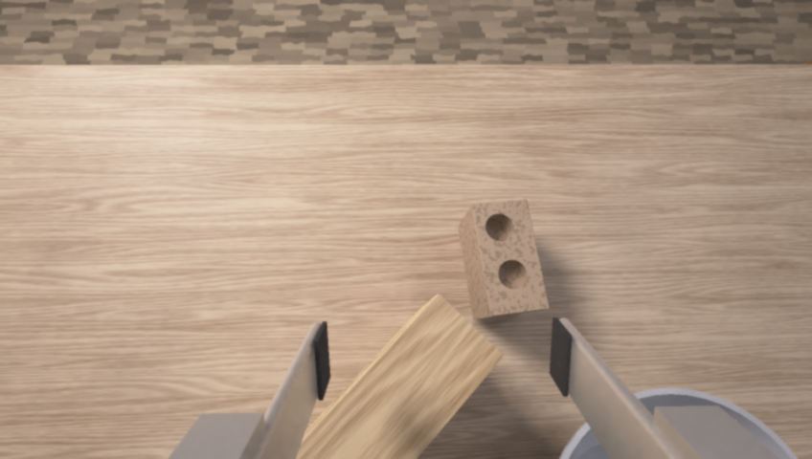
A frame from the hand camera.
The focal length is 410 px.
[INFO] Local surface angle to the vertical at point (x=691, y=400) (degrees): 23
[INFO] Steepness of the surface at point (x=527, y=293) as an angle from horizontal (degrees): 0
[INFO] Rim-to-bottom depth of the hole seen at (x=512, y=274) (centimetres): 1.1
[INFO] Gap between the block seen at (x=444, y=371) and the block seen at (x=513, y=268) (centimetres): 2.3
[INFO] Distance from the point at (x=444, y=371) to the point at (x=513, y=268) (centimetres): 11.5
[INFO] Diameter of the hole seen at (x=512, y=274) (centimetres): 1.9
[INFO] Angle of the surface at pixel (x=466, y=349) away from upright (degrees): 90
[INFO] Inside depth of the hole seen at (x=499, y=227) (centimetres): 1.4
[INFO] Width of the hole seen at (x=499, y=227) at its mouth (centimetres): 1.9
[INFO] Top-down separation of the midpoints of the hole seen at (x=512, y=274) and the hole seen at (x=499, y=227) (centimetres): 3.3
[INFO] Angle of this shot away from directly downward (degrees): 15
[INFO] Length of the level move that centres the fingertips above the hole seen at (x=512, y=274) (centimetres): 7.6
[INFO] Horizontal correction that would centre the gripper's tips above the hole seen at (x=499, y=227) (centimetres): 9.3
